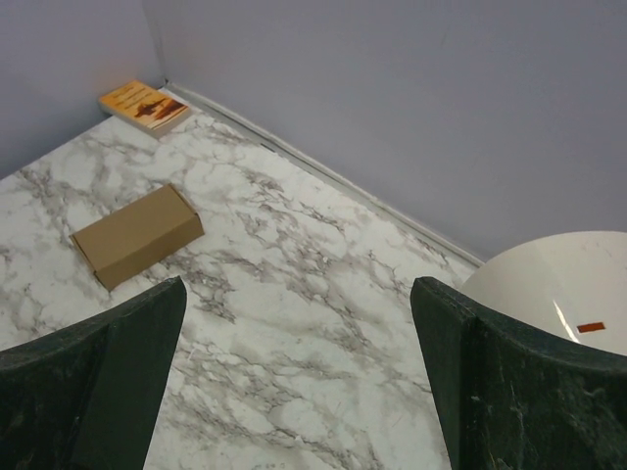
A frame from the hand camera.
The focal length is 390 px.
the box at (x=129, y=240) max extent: 17.8cm
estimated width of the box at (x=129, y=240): 10.8cm
